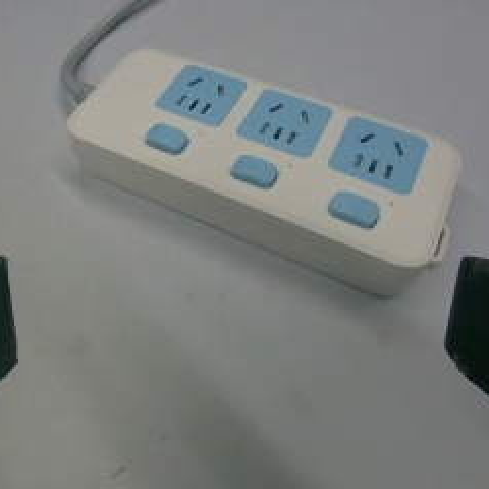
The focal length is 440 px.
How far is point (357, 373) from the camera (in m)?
0.17
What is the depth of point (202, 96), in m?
0.21
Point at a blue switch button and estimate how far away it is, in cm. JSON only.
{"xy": [353, 208], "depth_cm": 16.9}
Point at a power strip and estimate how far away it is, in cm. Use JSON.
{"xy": [316, 178], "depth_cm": 18.0}
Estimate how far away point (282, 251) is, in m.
0.19
